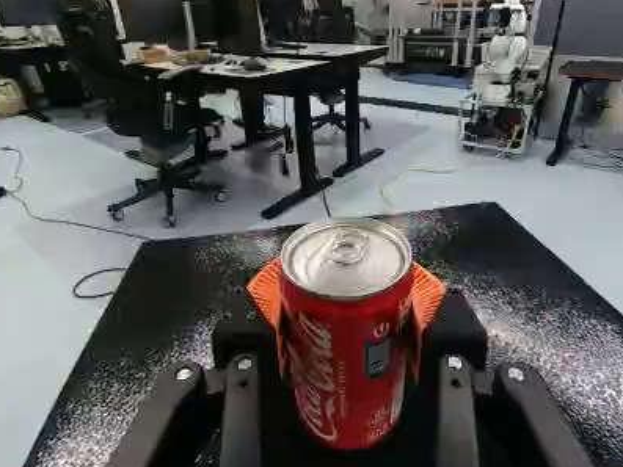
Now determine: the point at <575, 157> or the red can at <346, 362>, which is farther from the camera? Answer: the point at <575, 157>
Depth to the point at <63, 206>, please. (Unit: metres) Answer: 2.460 metres
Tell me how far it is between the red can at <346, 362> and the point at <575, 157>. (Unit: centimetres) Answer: 317.4 centimetres
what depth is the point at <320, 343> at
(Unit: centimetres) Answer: 15.8 centimetres
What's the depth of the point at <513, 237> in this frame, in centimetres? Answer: 42.6 centimetres
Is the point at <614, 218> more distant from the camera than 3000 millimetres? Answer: no
